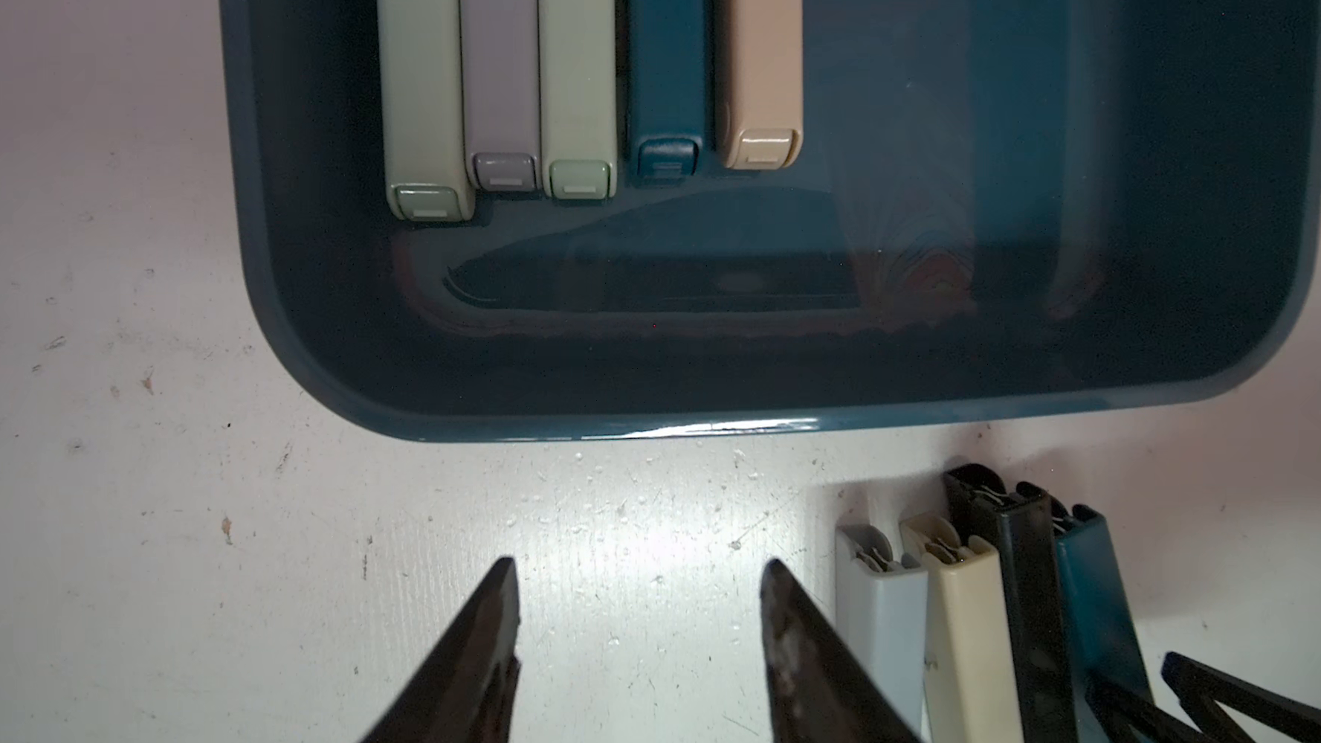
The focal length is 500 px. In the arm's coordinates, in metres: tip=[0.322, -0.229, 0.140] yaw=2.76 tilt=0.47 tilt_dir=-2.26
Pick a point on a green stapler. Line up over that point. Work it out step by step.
Green stapler: pixel (578, 36)
Where the gripper would land: (589, 425)
Offset right in the image ≈ -0.005 m
Offset up in the image ≈ 0.140 m
Image right, in the arm's axes = (cos(yaw), sin(yaw)) = (cos(2.76), sin(2.76)) = (-0.928, 0.372)
Image up, in the arm's axes = (-sin(yaw), cos(yaw)) = (-0.372, -0.928)
Move = offset right × image right + offset up × image up = -0.005 × (-0.928, 0.372) + 0.140 × (-0.372, -0.928) = (-0.047, -0.132) m
New position = tip + move = (0.322, -0.229) + (-0.047, -0.132) = (0.275, -0.361) m
Length of the move = √((-0.047)² + (-0.132)²) = 0.140 m
Lined up before moving (within 0.02 m)? 0.140 ≥ 0.02, so no
